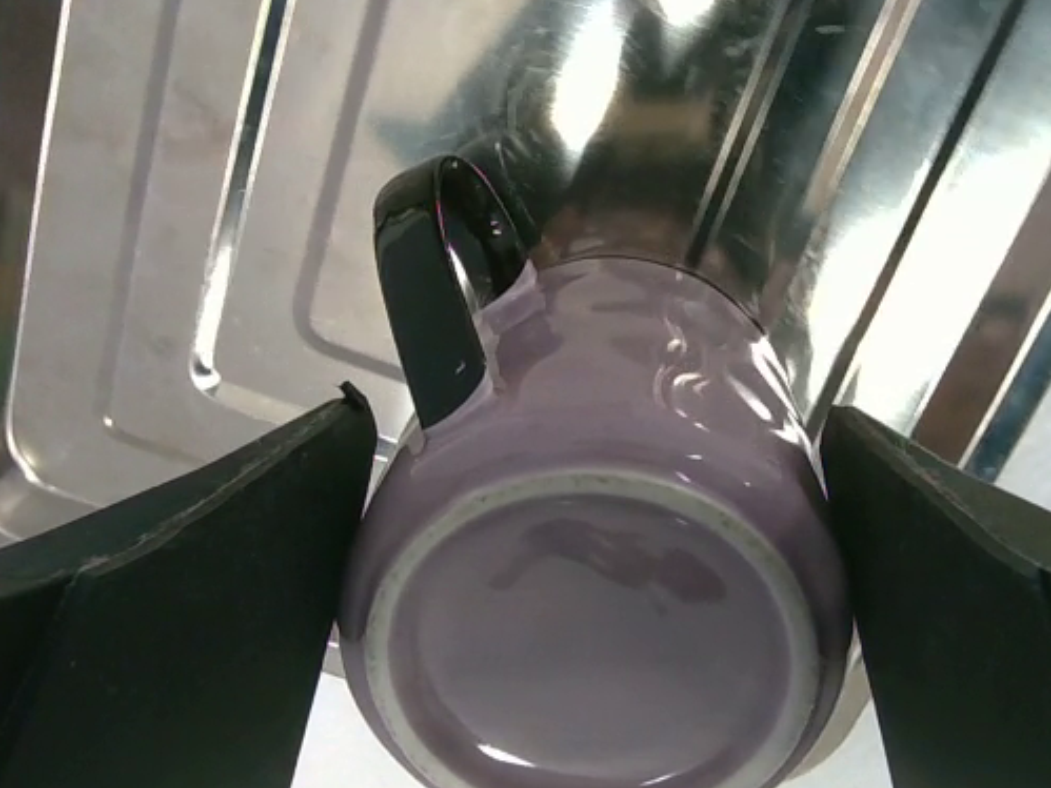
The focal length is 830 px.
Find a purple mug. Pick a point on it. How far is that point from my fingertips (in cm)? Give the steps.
Where the fingertips would meet: pixel (593, 423), depth ≈ 14.9 cm
Purple mug: pixel (595, 618), depth ≈ 11.4 cm
Forward = object depth - fingertip depth = 11.4 - 14.9 = -3.5 cm
Right of the fingertips ≈ 0.1 cm
Down from the fingertips ≈ 2.3 cm
Total distance = √(forward² + right² + down²) = √((-3.5)² + 0.1² + 2.3²) = 4.2 cm
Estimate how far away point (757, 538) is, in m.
0.108
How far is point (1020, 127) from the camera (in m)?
0.181
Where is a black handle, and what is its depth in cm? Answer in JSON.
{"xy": [437, 211], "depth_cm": 12.9}
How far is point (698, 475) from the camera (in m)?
0.107
